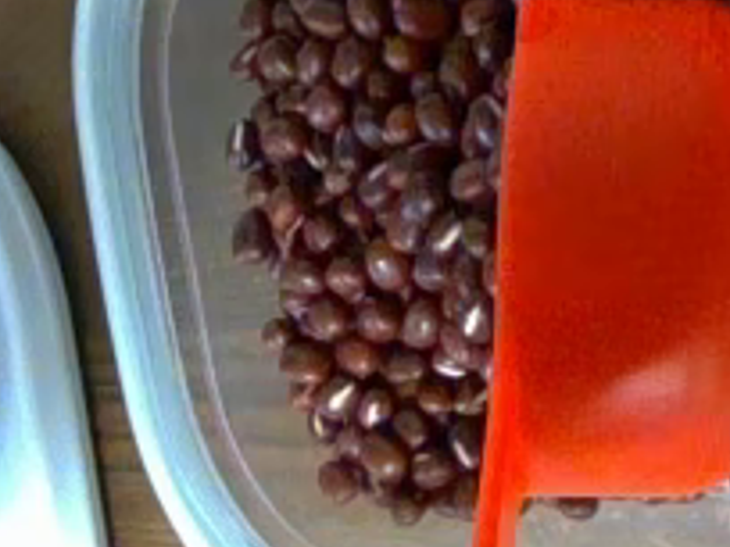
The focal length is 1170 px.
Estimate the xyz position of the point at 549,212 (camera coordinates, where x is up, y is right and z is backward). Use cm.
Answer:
(0.6, 1.7, -10.6)

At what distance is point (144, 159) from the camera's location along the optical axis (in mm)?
174

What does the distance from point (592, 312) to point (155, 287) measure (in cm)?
8.5

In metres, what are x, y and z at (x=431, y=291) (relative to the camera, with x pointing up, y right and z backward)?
(-0.002, 0.010, -0.163)

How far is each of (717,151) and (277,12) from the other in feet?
0.280

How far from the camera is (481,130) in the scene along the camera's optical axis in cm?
15.0

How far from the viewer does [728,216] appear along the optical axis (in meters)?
0.107

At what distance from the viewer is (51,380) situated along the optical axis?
31.1 cm

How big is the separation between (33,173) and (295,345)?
0.177m

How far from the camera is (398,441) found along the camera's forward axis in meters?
0.171

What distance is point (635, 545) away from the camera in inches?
6.33

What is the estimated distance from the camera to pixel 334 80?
16.7 cm

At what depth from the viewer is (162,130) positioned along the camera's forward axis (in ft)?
0.572

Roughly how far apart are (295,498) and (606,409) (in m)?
0.076

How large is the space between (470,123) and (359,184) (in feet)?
0.074

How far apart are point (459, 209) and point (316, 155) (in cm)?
2.7

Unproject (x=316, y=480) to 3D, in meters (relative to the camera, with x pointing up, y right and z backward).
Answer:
(-0.031, -0.007, -0.177)

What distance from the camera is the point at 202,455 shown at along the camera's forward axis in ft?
0.564
